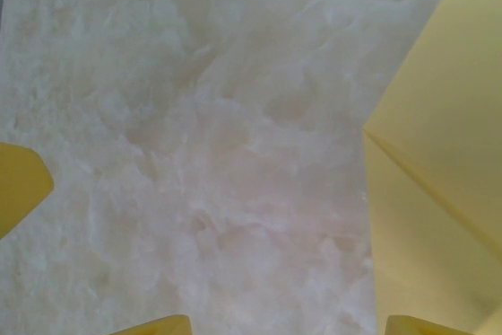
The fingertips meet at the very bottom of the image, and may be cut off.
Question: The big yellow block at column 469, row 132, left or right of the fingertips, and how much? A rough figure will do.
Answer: Estimate: 0.07 m to the right.

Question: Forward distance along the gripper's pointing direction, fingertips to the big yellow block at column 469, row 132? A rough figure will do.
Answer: Around 0.07 m forward.

